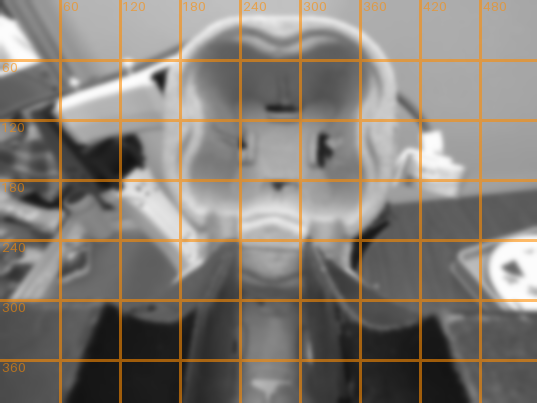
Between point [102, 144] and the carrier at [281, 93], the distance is 32.9 cm.
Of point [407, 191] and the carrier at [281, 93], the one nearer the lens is the carrier at [281, 93].
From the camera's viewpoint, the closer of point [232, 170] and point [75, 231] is point [232, 170].
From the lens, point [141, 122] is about 32.8 cm away.
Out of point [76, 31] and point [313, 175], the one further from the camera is point [76, 31].
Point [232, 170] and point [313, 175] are 4.5 cm apart.
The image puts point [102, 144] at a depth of 41.5 cm.
